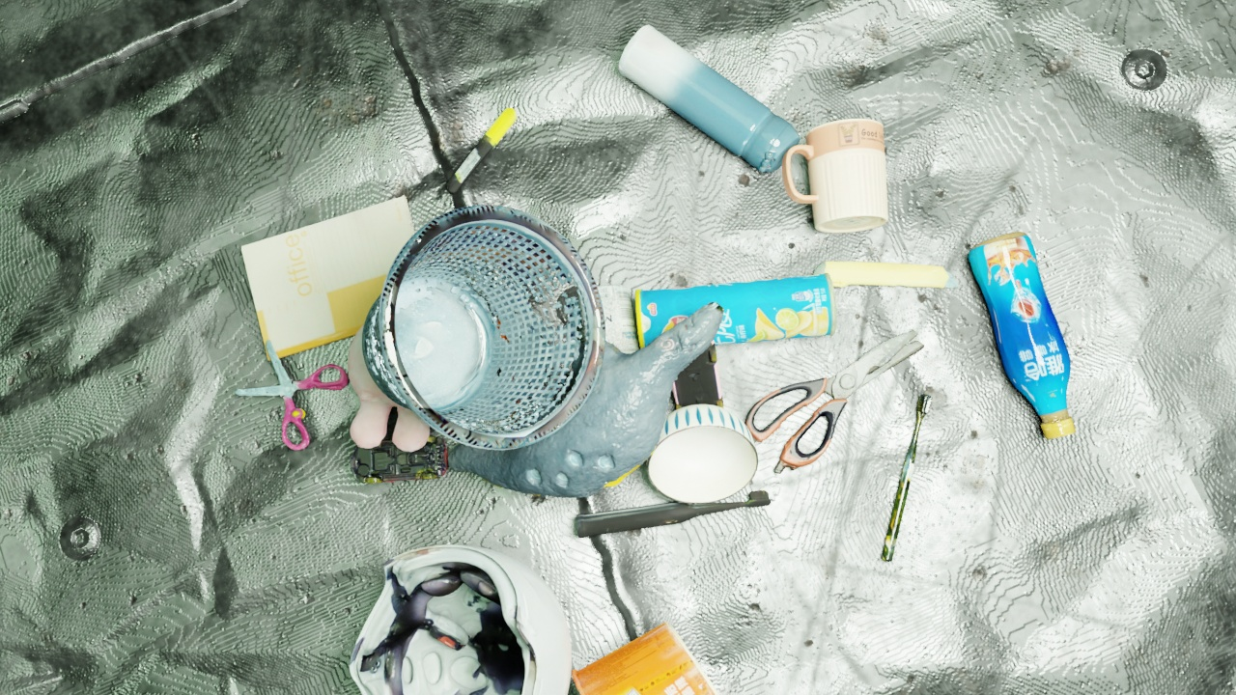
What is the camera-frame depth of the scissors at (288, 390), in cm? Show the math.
Edges: (338, 364), (286, 446)
Actual size across the line of sight ≈ 11.2 cm
Size in pixels = sqrt((338 - 286)^2 + (446 - 364)^2) = 97 px
Focal length ≈ 890 px
Depth = focal length * actual size / size in pixels = 890 * 11.2 / 97 = 102.8 cm
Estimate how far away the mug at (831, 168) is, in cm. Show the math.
Edges: (835, 121), (834, 233)
Actual size across the line of sight ≈ 12.2 cm
Size in pixels = sqrt((835 - 834)^2 + (233 - 121)^2) = 112 px
Depth = focal length * actual size / size in pixels = 890 * 12.2 / 112 = 96.9 cm
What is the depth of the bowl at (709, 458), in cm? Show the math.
Edges: (647, 461), (757, 461)
Actual size across the line of sight ≈ 11.7 cm
Size in pixels = 757 - 647 = 110 px
Depth = focal length * actual size / size in pixels = 890 * 11.7 / 110 = 94.7 cm
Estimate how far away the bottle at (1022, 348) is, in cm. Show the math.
Edges: (994, 237), (1061, 436)
Actual size across the line of sight ≈ 22.3 cm
Size in pixels = sqrt((1061 - 994)^2 + (436 - 237)^2) = 210 px
Depth = focal length * actual size / size in pixels = 890 * 22.3 / 210 = 94.5 cm
